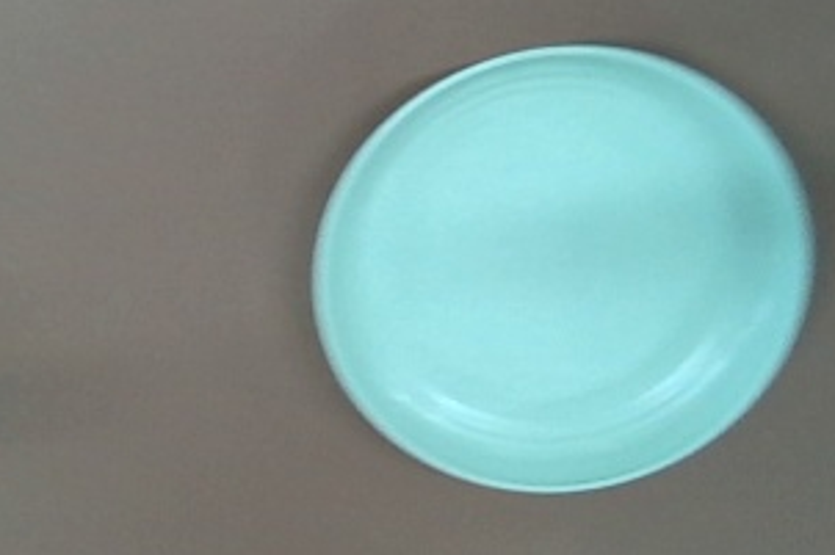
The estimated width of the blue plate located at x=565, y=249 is 7.8in.
